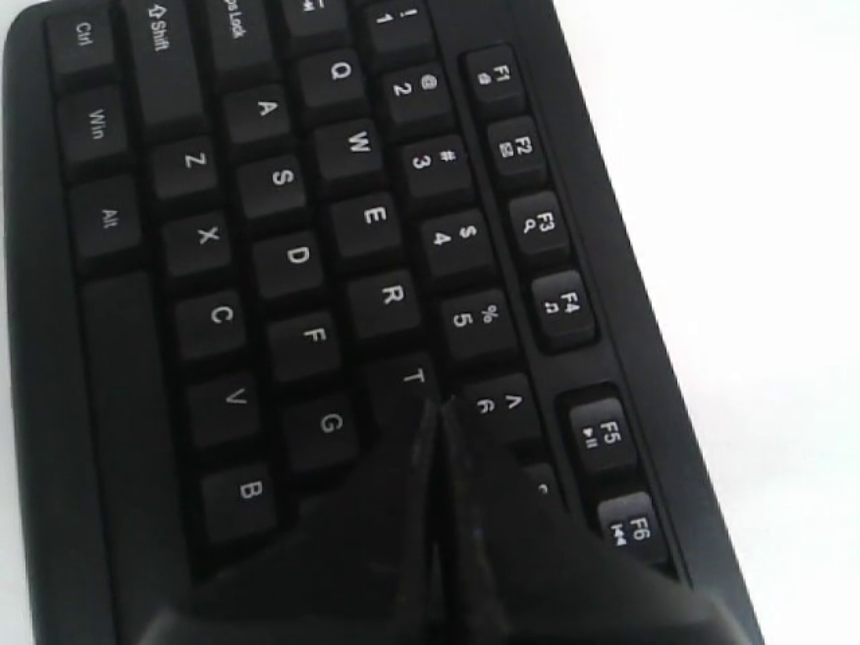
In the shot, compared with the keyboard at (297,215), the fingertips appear lower.
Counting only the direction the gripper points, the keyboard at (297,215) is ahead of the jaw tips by 48 mm.
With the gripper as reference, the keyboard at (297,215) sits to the left.
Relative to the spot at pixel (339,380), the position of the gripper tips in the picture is lower.
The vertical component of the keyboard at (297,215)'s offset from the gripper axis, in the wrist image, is 38 mm up.
